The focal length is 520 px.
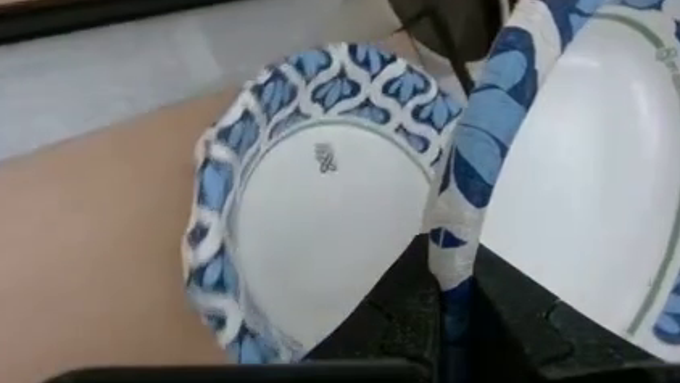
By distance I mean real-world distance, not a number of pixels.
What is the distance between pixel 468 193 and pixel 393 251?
219mm

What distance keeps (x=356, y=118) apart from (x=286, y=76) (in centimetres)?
5.2

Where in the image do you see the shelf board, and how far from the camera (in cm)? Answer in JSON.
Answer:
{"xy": [39, 261], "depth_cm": 24.0}

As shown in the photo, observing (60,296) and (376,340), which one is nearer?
(376,340)

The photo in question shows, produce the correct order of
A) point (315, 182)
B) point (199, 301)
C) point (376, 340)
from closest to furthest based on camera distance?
point (376, 340) → point (199, 301) → point (315, 182)

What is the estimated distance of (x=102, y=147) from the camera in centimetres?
26.1

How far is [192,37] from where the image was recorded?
0.45 m

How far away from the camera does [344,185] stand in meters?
0.29

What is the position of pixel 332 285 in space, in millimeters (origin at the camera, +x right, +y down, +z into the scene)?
(-3, 49, 277)

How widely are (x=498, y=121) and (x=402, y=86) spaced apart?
0.21 m

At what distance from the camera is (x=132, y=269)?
25.6 cm

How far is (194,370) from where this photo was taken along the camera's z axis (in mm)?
37

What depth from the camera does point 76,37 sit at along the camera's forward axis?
0.41 meters

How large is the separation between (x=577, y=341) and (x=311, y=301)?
0.22 meters

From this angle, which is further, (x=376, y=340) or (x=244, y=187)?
(x=244, y=187)

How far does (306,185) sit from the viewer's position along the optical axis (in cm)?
27.7

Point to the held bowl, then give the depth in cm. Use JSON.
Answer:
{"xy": [635, 116], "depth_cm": 15.1}

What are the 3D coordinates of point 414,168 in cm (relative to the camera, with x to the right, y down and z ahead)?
(4.5, -1.4, 30.8)

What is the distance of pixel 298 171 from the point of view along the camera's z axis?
0.28 m
